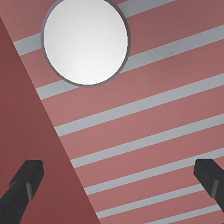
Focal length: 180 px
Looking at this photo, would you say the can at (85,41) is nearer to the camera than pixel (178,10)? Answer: Yes
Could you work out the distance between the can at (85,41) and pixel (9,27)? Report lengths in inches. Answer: Looks like 3.6 inches.
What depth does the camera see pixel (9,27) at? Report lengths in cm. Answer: 18.6 centimetres or so.
